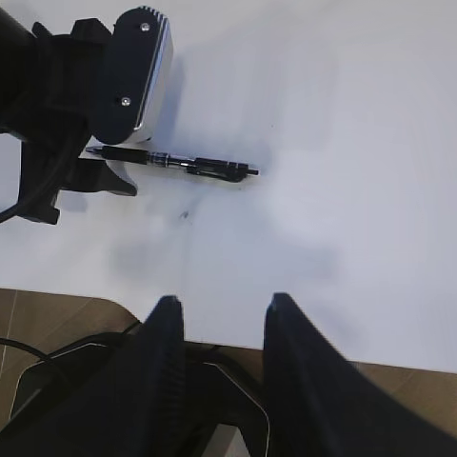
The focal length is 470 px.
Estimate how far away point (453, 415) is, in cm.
94.3
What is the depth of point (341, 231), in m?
0.36
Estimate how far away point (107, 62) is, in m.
0.23
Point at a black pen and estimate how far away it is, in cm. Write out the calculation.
Position in the image: (232, 171)
Endpoints: (92, 152), (255, 175)
Size in the image = √((255 − 92)² + (175 − 152)²) = 165 px
True size ≈ 14.0 cm
Depth = focal length × true size ÷ size in the image = 470 × 14.0 ÷ 165 = 39.9 cm
